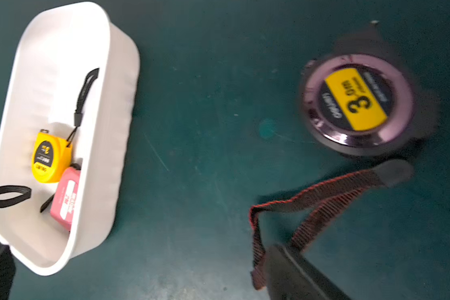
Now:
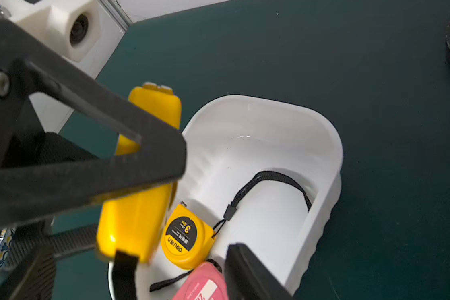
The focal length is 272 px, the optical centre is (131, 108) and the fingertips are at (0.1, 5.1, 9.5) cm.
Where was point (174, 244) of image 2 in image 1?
[40, 167]
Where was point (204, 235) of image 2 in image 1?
[60, 148]
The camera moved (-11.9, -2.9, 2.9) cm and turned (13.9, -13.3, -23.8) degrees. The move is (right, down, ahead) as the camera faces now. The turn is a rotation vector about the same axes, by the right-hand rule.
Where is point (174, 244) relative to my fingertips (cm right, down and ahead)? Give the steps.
In image 1: (40, 167)
Lens distortion: small
Corrected for the turn = (40, 167) rotated by (-13.9, 13.3, 23.8) degrees = (72, 203)
Disparity in x = 72 - 174 = -102 px
Pixels from centre = 72 - 131 = -59 px
Depth = (focal length * move right - pixels from centre * move ahead) / disparity = (272 * (-11.9) - (-59) * 2.9) / (-102) = (-3236.8 - (-171.1)) / (-102) = -3065.7 / (-102) = 30.1 cm
Right of the camera: about 4.7 cm
Down from the camera: about 14.1 cm
From the fingertips = (right, down, depth) - fingertips = (4.7, 14.1, 30.1) - (0.1, 5.1, 9.5) = (4.6, 9.0, 20.6) cm
Is that point where the fingertips would close? no
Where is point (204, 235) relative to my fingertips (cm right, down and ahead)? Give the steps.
In image 1: (60, 148)
Lens distortion: small
Corrected for the turn = (60, 148) rotated by (-13.9, 13.3, 23.8) degrees = (97, 194)
Disparity in x = 97 - 204 = -107 px
Pixels from centre = 97 - 131 = -34 px
Depth = (focal length * move right - pixels from centre * move ahead) / disparity = (272 * (-11.9) - (-34) * 2.9) / (-107) = (-3236.8 - (-98.6)) / (-107) = -3138.2 / (-107) = 29.3 cm
Right of the camera: about 7.9 cm
Down from the camera: about 12.8 cm
From the fingertips = (right, down, depth) - fingertips = (7.9, 12.8, 29.3) - (0.1, 5.1, 9.5) = (7.8, 7.7, 19.8) cm
Is that point where the fingertips would close? no
